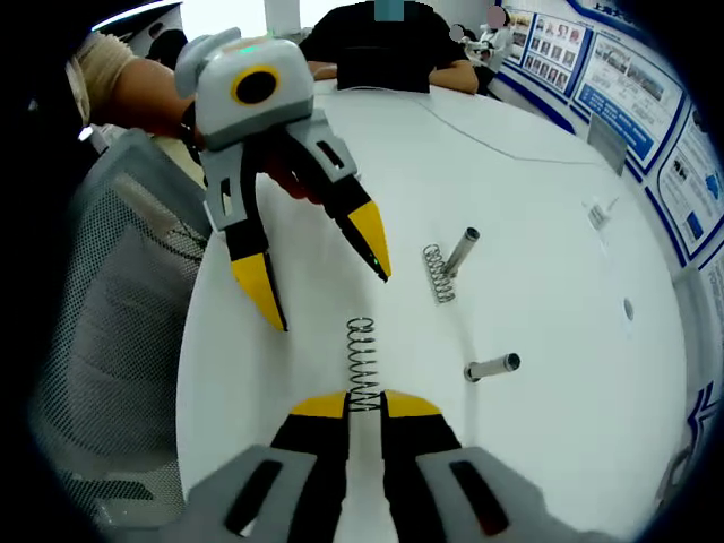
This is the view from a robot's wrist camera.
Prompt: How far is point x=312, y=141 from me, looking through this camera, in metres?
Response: ~0.134 m

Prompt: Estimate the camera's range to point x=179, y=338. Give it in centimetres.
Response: ~19.6 cm

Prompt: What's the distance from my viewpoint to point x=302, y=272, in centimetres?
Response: ~20.3 cm

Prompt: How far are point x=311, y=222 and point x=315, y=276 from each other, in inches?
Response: ~2.4 in

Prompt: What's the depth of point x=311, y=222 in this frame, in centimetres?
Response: ~22.9 cm

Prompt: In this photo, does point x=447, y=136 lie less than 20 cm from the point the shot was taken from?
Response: no

